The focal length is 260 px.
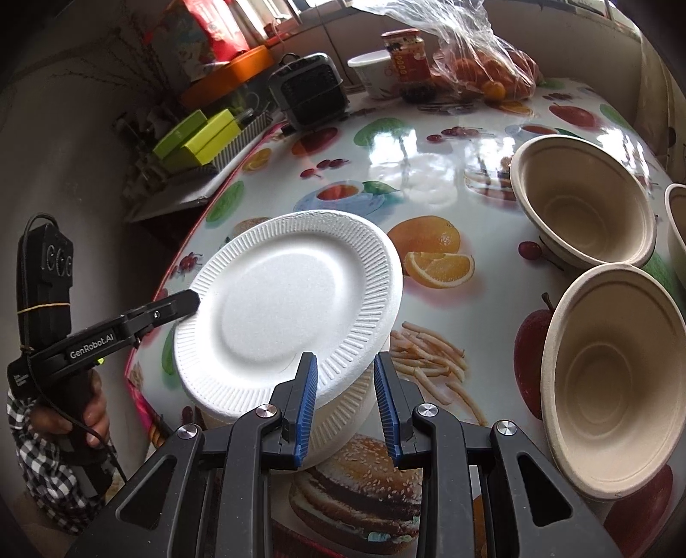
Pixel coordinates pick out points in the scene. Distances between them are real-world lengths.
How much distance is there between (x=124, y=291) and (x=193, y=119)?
32.02 inches

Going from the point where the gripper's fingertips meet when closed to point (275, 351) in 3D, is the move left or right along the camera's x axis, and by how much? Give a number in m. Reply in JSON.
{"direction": "left", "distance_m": 0.043}

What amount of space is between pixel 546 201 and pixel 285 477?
0.988 ft

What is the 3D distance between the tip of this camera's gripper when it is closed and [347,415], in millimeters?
42

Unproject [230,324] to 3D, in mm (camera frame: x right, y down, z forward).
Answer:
(-83, 24, 184)

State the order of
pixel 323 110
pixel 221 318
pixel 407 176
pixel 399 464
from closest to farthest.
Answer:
1. pixel 399 464
2. pixel 221 318
3. pixel 407 176
4. pixel 323 110

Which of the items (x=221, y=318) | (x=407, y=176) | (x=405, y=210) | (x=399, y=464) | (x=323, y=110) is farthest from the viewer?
(x=323, y=110)

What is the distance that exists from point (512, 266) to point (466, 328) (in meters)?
0.062

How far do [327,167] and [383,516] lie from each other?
1.198 ft

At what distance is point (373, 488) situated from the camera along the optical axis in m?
0.130

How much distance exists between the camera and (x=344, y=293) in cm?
16.4

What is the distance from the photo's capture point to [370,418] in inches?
6.13

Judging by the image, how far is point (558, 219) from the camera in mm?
161

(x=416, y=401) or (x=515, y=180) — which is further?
(x=515, y=180)

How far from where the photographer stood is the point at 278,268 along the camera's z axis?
0.197 m

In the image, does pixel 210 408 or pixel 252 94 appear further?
pixel 252 94

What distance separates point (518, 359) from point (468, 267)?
0.077 m

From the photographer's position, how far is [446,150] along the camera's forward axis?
257mm

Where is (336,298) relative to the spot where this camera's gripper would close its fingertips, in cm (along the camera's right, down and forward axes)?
(-0.5, -3.2, 3.5)

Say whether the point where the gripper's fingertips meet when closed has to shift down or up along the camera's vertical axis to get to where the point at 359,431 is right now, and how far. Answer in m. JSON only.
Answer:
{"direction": "down", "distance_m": 0.053}

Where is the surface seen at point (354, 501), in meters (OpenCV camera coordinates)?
(0.007, 0.133, 0.128)

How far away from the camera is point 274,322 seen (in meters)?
0.171

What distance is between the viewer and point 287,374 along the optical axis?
0.479 ft

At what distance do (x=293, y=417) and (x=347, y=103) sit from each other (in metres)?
0.503

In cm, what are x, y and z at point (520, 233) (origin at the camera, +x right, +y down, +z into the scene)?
(14.4, -4.8, 17.6)

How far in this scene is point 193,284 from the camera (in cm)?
20.1

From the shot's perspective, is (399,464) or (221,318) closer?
(399,464)
